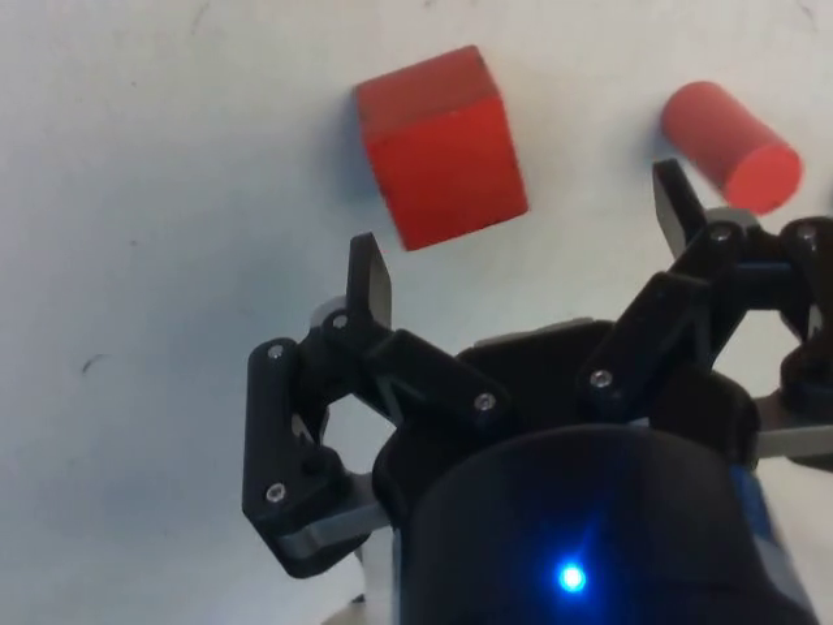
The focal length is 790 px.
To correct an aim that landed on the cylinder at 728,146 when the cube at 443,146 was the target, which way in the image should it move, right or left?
left
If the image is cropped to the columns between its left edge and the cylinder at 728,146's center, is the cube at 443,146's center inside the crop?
yes
